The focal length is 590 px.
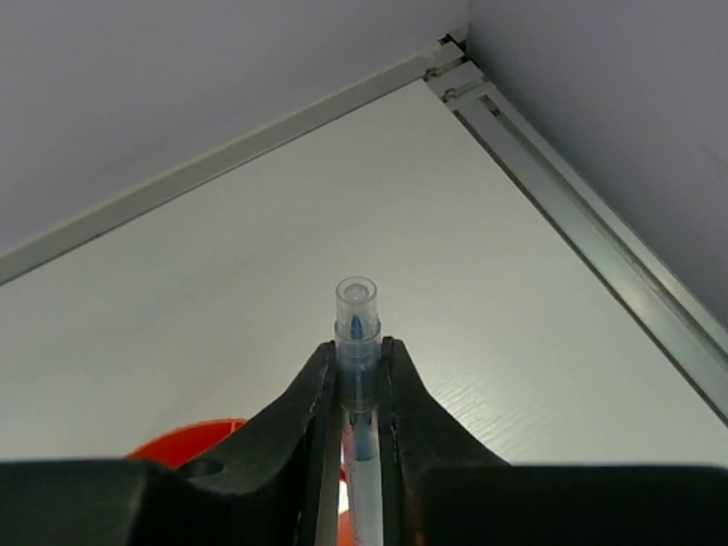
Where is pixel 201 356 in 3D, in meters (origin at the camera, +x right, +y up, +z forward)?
(-0.107, -0.055, 0.391)

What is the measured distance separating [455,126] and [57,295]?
1.057 feet

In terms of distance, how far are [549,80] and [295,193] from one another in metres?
0.215

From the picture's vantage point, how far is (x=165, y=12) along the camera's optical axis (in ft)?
1.285

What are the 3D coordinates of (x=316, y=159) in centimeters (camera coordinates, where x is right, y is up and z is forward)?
(-3.7, 8.9, 46.6)

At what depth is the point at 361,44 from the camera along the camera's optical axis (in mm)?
493

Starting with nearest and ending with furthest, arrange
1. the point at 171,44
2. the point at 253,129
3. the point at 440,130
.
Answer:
the point at 171,44
the point at 440,130
the point at 253,129

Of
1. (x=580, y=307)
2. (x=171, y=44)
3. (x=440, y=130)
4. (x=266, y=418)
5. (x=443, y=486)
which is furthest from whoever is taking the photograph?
(x=440, y=130)

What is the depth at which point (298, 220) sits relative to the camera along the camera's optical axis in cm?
43.7

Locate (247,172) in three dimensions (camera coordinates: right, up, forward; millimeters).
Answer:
(-91, 78, 467)

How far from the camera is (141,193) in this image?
18.94 inches

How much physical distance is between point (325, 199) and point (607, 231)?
0.209 metres

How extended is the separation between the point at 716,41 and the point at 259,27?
0.298 m

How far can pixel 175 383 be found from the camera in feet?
1.258

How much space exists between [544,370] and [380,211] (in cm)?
16.2

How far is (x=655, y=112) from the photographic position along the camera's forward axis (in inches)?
14.50

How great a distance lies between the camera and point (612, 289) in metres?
0.393

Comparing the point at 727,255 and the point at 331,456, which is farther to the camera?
the point at 727,255

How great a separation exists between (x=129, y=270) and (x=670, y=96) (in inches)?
14.91

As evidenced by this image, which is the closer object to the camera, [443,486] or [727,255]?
[443,486]

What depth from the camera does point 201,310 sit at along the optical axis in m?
0.408

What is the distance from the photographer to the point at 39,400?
38.8 centimetres

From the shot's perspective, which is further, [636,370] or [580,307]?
[580,307]
